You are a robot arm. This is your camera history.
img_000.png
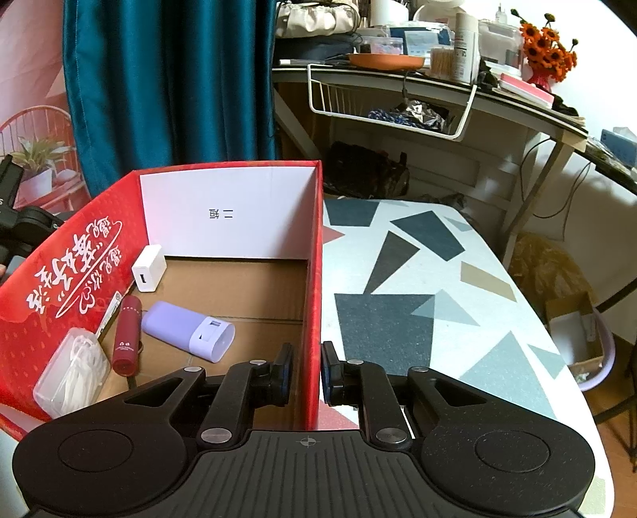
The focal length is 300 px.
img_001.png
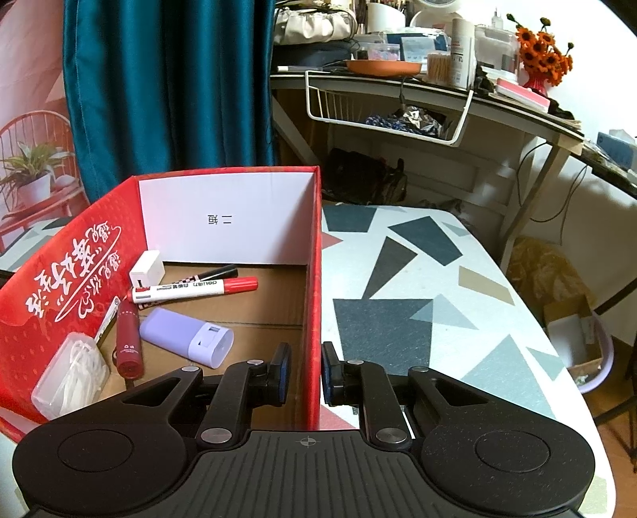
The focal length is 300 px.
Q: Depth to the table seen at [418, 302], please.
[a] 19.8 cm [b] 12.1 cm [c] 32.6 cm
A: c
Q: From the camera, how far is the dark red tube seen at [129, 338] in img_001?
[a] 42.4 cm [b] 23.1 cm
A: b
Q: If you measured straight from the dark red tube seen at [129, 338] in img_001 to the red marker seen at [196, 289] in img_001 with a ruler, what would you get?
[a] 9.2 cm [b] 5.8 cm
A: a
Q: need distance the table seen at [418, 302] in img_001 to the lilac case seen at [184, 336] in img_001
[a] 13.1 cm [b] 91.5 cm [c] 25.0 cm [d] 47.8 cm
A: c
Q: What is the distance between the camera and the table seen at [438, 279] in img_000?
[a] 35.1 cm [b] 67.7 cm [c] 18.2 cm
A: a
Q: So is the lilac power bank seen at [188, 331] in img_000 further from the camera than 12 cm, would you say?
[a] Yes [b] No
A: a
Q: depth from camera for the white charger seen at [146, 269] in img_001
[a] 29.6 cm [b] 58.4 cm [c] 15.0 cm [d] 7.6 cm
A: a
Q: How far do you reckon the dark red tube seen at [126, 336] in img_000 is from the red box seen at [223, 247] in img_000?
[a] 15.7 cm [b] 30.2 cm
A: a
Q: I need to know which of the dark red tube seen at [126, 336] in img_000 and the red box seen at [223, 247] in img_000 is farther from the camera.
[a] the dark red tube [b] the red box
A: b
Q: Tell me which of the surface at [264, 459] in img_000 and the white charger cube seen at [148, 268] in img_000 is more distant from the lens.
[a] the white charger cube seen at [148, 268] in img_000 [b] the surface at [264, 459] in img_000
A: a
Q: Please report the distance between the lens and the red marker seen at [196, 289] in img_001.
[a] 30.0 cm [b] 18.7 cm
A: a
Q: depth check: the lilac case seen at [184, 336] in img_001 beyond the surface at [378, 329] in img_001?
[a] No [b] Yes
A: a
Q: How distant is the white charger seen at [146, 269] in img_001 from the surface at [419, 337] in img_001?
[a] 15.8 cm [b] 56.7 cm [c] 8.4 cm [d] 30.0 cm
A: d
